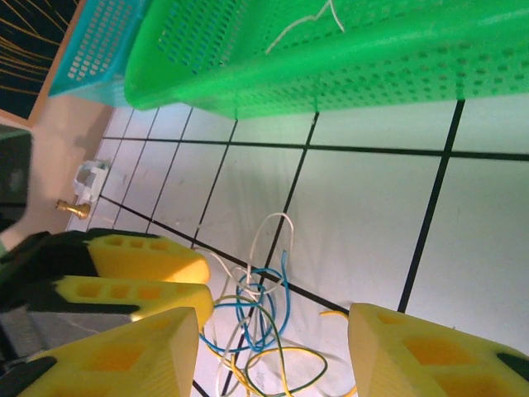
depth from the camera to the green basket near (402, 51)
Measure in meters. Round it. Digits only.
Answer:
0.10
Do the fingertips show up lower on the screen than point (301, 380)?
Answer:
no
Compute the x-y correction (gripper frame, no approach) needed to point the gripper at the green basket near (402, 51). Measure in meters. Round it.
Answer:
right: 0.04, up: 0.07
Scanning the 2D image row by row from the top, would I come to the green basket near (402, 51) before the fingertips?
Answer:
yes
